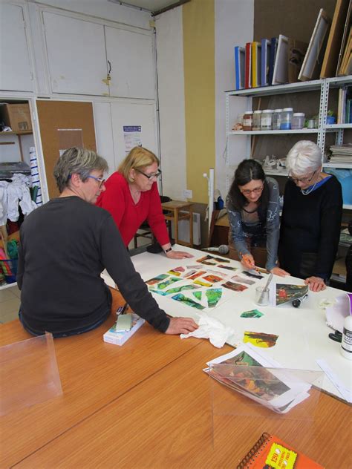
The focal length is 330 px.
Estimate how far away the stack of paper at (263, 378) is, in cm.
99.4
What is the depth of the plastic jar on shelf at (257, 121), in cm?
311.5
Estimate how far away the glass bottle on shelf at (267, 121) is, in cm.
302.5
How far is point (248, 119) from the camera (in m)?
3.164
